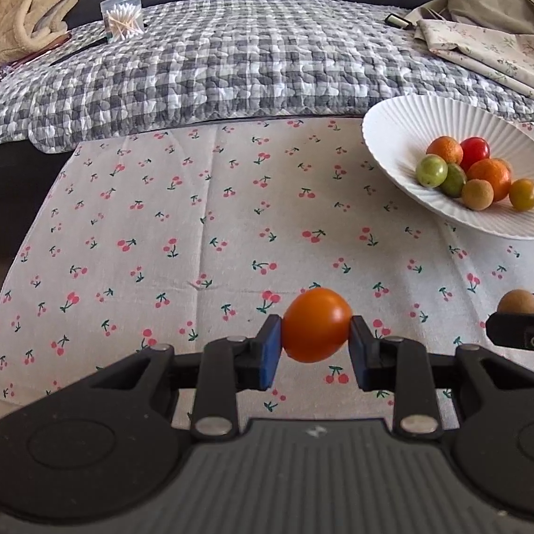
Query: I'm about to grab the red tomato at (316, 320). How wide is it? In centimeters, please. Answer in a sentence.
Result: The red tomato at (316, 320) is approximately 3.5 centimeters in width.
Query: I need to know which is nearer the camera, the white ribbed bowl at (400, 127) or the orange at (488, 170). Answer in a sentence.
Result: Between the orange at (488, 170) and the white ribbed bowl at (400, 127), the nearer to the camera turns out to be the orange.
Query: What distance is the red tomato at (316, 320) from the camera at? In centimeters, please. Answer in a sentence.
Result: Measured from the camera, the red tomato at (316, 320) is 14.7 centimeters away.
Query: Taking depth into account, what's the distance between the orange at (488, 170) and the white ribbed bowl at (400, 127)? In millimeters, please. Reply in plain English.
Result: Straight-line distance, the orange at (488, 170) to the white ribbed bowl at (400, 127): 102 millimeters.
